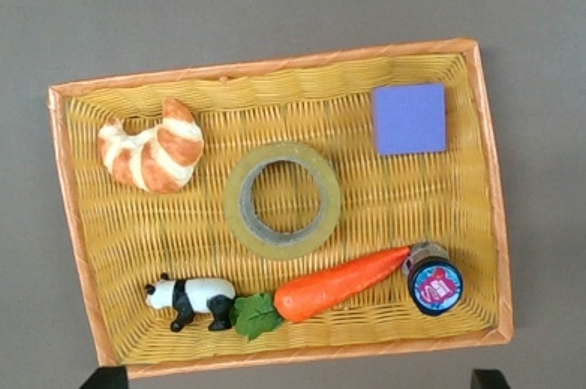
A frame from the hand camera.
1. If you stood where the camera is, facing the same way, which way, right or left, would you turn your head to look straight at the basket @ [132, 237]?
left
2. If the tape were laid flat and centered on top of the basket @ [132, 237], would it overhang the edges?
no
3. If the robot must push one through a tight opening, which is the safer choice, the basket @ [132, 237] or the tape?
the tape
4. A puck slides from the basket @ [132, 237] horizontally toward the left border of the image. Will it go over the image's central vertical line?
no
